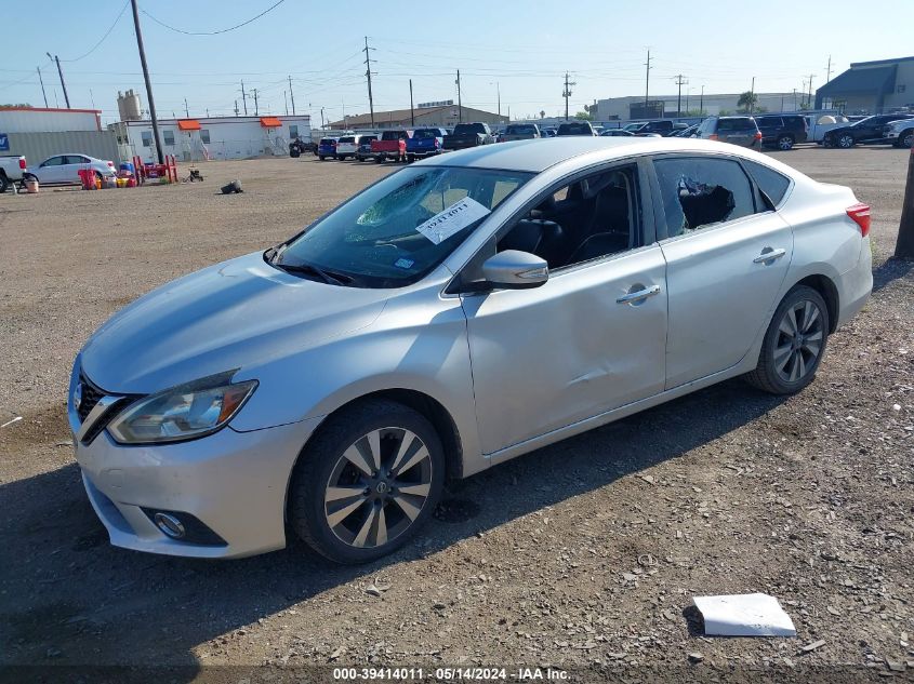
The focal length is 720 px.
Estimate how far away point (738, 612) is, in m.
2.742
